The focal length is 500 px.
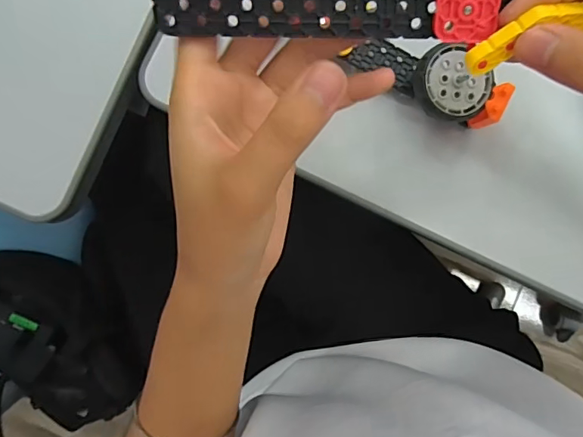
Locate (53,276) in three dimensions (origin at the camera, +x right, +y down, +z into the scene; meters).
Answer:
(-0.273, 0.066, 0.615)

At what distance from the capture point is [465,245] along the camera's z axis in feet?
1.098

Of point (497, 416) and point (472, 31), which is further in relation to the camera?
point (497, 416)

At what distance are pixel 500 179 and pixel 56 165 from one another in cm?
35.6

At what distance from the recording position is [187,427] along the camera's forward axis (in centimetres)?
29.3

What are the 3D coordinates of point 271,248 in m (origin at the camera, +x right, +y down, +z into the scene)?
(-0.009, 0.015, 0.255)

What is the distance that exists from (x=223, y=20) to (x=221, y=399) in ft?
0.683

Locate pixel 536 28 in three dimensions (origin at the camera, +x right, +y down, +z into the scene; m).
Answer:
(0.096, -0.075, 0.182)

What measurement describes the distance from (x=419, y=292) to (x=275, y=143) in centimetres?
35.4

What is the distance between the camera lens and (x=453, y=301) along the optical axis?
0.498m

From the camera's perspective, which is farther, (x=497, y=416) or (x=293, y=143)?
(x=497, y=416)

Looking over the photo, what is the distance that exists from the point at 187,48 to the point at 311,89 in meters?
0.066

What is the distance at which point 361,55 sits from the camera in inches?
12.92

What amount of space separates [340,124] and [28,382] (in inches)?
19.99

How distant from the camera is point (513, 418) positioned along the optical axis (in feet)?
0.823

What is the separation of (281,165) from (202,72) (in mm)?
59

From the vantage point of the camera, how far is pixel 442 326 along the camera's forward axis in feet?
1.617

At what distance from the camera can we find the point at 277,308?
438mm

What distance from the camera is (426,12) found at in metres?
0.197

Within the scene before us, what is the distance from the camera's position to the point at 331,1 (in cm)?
19.8
